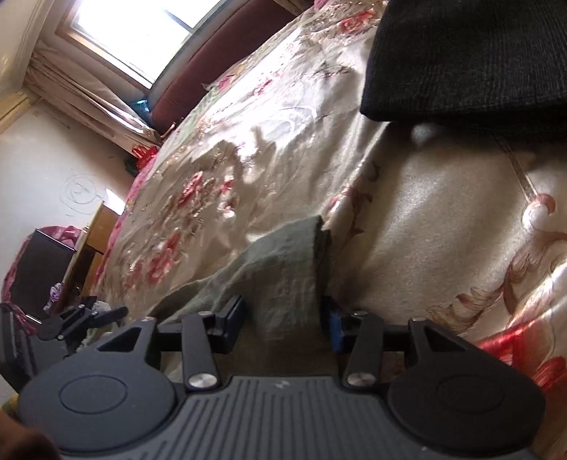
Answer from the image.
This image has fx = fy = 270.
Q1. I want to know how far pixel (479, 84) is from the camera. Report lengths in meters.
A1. 0.113 meters

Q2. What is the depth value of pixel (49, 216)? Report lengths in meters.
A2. 1.602 meters

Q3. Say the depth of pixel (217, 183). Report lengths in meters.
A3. 0.405 meters

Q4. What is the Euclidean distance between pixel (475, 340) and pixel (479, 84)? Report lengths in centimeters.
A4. 14.2 centimeters

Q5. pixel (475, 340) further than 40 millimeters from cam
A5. yes

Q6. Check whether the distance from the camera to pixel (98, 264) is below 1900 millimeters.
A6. yes

